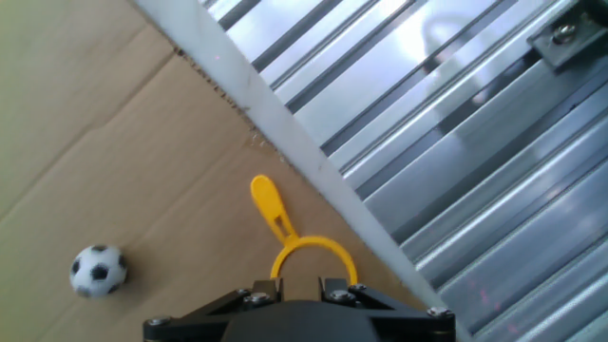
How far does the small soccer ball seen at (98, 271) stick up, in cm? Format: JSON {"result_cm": 3}
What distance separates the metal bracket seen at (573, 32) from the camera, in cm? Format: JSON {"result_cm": 28}
